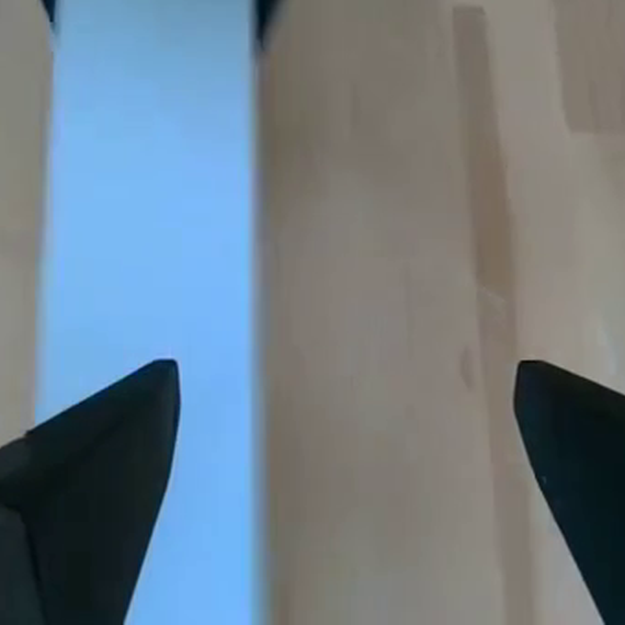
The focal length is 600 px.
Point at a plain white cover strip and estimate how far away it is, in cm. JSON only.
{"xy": [149, 199], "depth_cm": 14.5}
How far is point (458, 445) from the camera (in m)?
0.20
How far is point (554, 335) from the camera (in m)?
0.22
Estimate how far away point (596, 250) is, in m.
0.23
